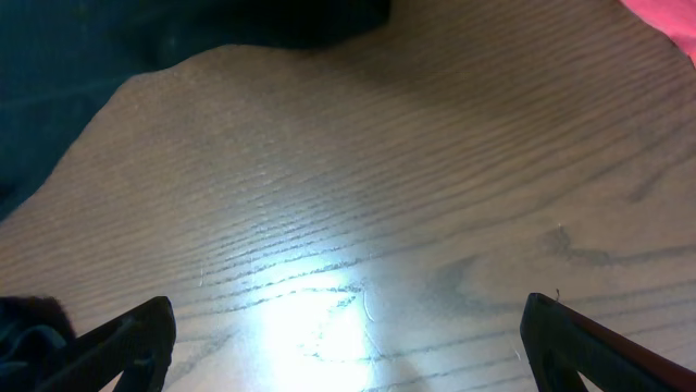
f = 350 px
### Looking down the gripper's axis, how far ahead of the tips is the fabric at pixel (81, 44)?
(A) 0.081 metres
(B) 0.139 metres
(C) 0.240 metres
B

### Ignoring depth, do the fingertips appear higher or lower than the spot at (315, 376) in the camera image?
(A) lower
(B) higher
B

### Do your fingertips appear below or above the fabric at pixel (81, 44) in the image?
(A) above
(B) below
B

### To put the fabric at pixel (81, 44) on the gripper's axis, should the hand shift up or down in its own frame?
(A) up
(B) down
A

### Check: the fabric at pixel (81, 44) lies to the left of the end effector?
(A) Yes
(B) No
A

